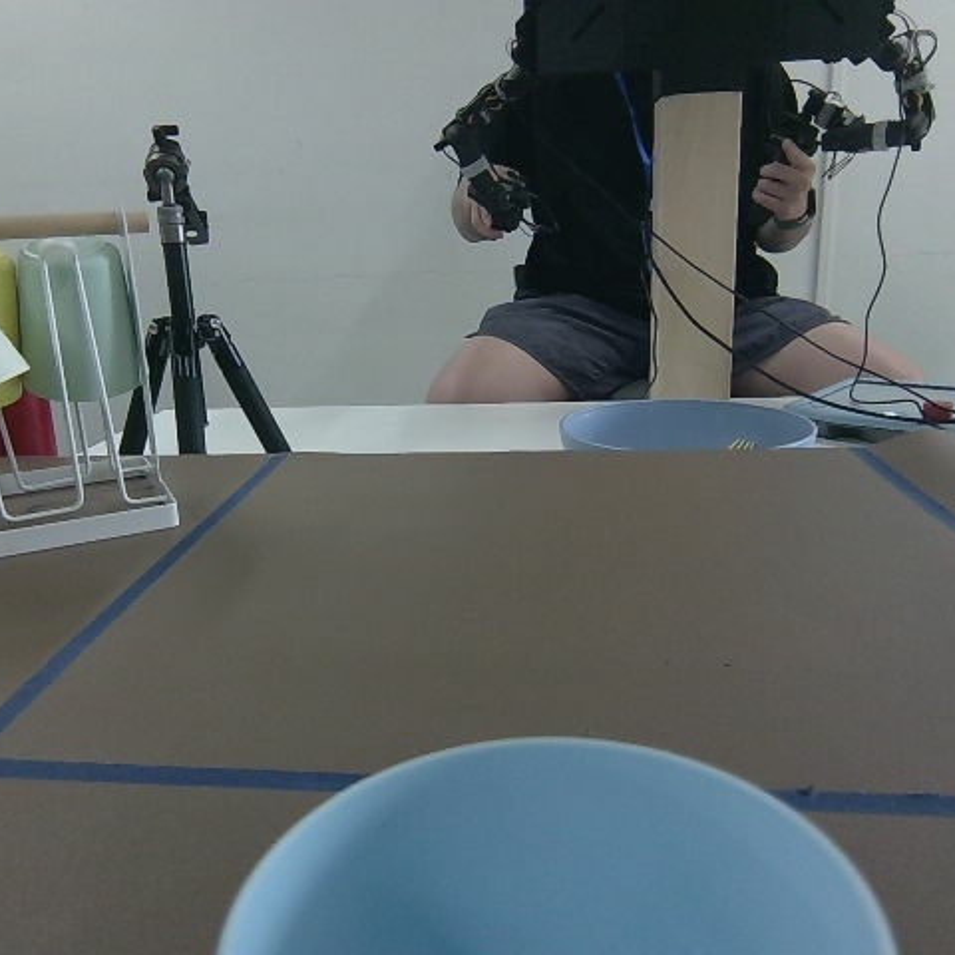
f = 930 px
the cup near (70,279) distance to camera = 519mm
longest side of the cup near (70,279) = 92mm
the cup near (70,279)_width = 61mm
estimated 3D distance, the cup near (70,279) to the bowl near (655,422) = 501mm
estimated depth of the bowl near (655,422) = 810mm
